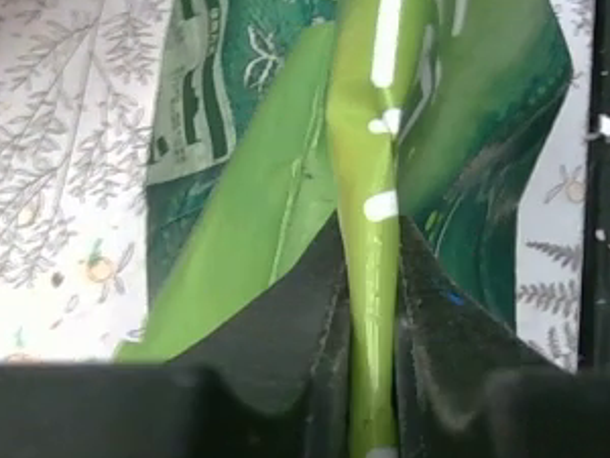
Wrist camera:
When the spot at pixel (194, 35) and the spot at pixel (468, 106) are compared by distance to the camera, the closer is the spot at pixel (468, 106).
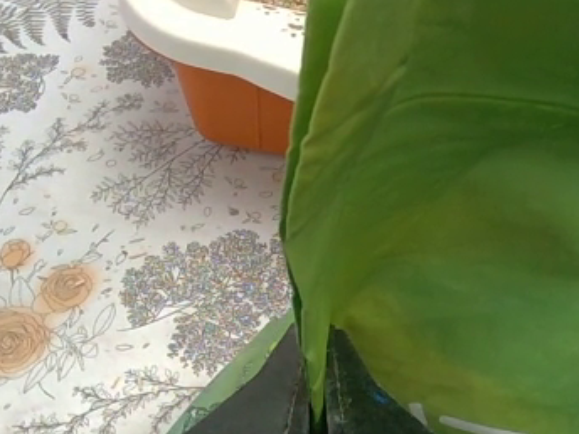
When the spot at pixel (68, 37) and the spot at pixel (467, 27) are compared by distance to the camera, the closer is the spot at pixel (467, 27).
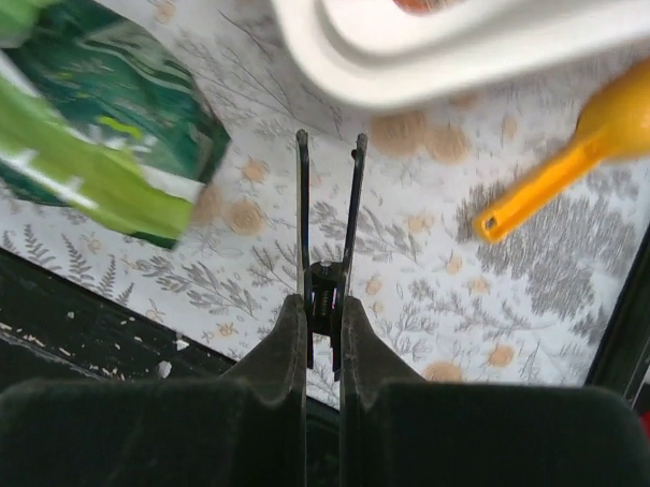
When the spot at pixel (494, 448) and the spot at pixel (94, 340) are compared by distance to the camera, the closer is the spot at pixel (494, 448).
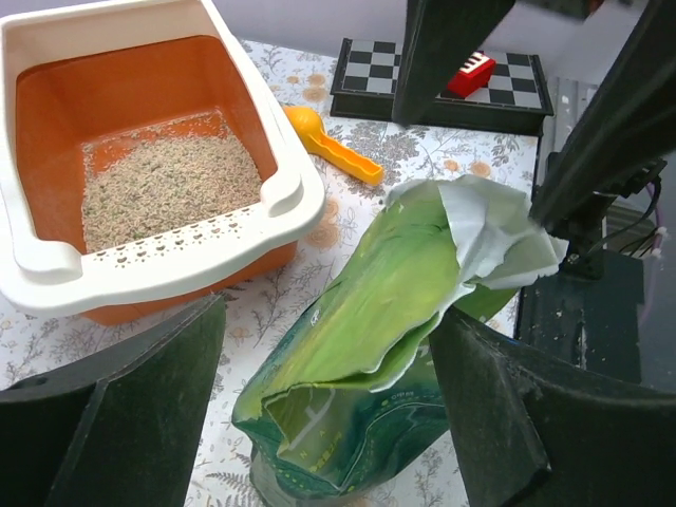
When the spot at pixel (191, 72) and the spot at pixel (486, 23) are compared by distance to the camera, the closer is the spot at pixel (486, 23).
